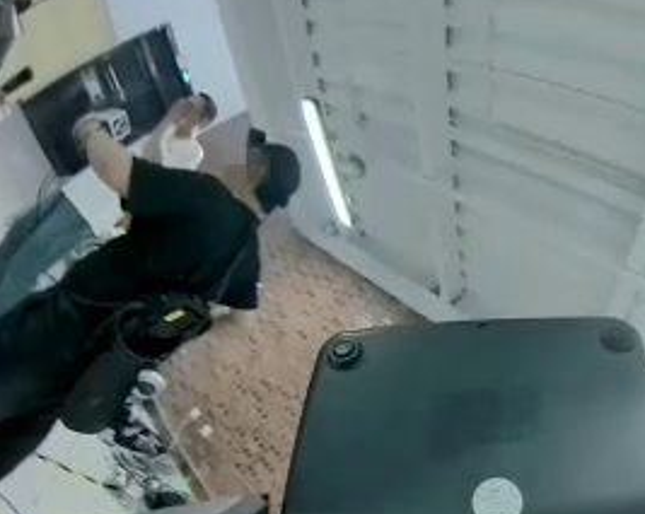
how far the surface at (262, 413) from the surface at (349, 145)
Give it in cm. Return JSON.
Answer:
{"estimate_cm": 240.6}
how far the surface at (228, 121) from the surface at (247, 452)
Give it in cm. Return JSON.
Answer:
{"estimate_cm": 681.4}
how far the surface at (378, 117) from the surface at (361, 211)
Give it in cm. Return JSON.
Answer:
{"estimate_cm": 123.9}
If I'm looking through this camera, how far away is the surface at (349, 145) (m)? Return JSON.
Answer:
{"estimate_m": 3.442}
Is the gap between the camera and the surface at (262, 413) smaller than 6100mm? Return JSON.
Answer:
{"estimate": true}
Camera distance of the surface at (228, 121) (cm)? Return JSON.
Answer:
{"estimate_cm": 804.3}
